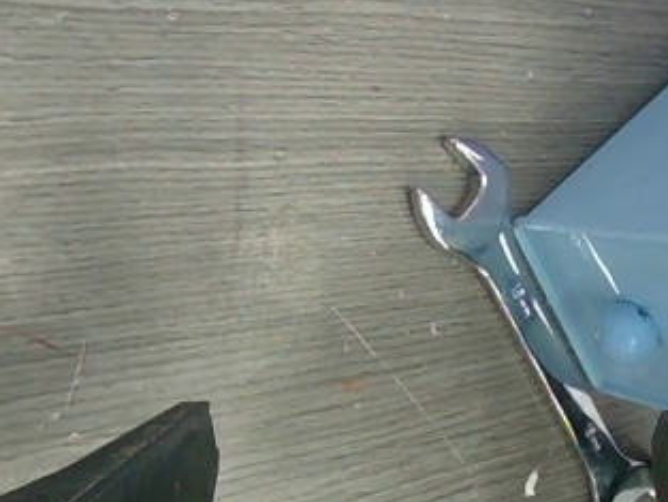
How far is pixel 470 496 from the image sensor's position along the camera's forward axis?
10.34 inches

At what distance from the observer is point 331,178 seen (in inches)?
9.11

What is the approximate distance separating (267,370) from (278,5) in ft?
0.31

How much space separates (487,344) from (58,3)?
15.1cm

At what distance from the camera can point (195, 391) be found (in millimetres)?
217

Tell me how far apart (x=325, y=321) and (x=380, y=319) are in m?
0.02

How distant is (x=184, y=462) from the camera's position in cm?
13.1

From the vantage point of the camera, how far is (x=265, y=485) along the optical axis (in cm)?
22.7

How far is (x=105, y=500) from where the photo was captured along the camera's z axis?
102mm

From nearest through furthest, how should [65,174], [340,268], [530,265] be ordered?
1. [65,174]
2. [340,268]
3. [530,265]

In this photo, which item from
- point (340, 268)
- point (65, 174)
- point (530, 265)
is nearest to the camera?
point (65, 174)

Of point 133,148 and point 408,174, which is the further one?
point 408,174

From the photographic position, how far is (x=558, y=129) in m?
0.27

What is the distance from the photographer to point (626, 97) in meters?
0.28

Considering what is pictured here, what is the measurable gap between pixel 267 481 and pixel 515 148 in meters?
0.13

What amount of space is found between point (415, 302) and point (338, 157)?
0.160 feet

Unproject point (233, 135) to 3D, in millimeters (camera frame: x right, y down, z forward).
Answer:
(-24, -28, 217)

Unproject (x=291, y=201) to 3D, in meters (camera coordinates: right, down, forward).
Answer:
(-0.011, -0.013, 0.226)

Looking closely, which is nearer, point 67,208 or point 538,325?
point 67,208

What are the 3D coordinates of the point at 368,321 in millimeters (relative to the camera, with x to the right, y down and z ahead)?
(10, 20, 240)

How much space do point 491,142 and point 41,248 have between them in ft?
0.43

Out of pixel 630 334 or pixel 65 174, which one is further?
pixel 630 334

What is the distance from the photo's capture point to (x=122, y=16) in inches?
7.98
